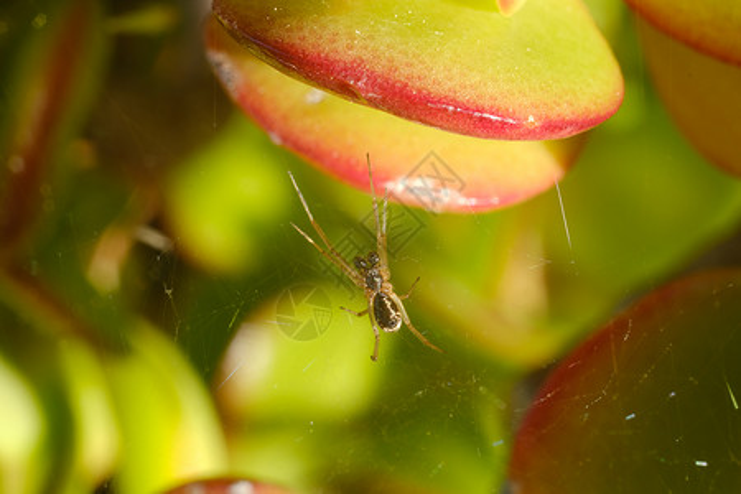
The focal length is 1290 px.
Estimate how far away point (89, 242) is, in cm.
9.2
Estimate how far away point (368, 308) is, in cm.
8.0
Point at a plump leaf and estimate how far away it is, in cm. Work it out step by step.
Pixel: (389, 142)
Opposite edges: (211, 60), (537, 191)
Size in pixels = √((537 − 211)² + (191 − 60)²) = 351 px
Actual size ≈ 2.1 cm
Depth = focal length × actual size / size in pixels = 1290 × 2.1 / 351 = 7.7 cm
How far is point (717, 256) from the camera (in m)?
0.08
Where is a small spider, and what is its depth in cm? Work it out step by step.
Pixel: (369, 274)
Opposite edges: (288, 172), (438, 351)
Size in pixels = √((438 − 288)² + (351 − 172)²) = 234 px
Actual size ≈ 1.4 cm
Depth = focal length × actual size / size in pixels = 1290 × 1.4 / 234 = 7.7 cm
